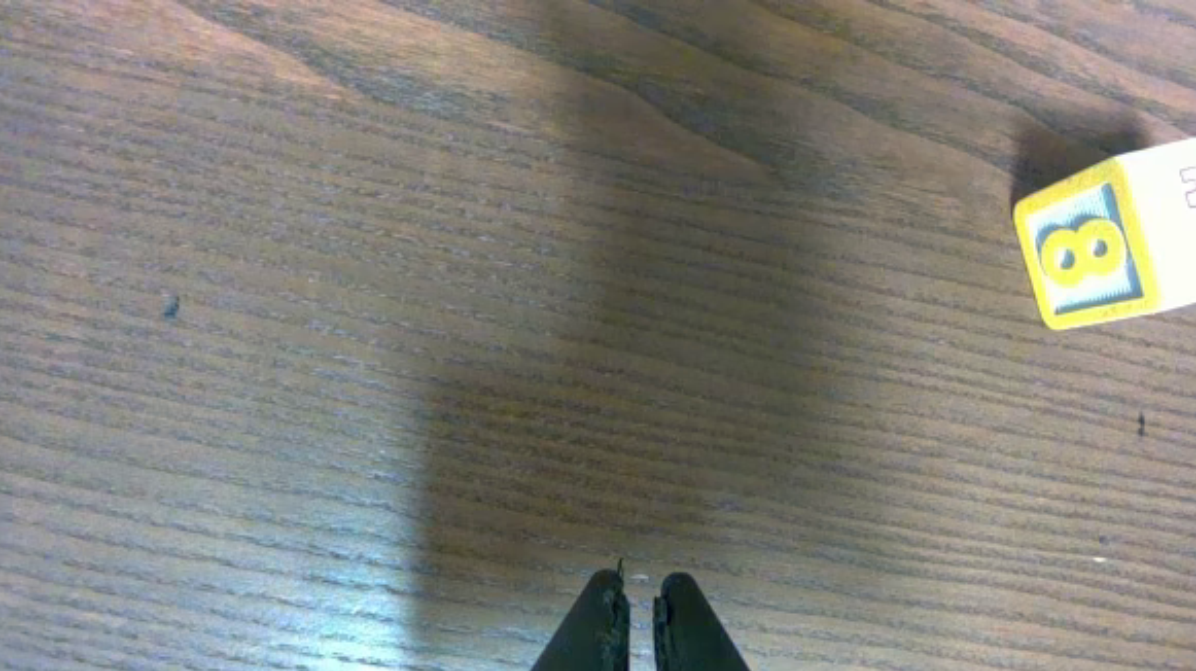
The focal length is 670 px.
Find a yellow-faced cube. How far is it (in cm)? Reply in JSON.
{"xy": [1153, 227], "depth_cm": 11.9}
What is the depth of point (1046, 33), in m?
0.154
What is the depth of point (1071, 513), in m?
0.145
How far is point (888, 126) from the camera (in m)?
0.146
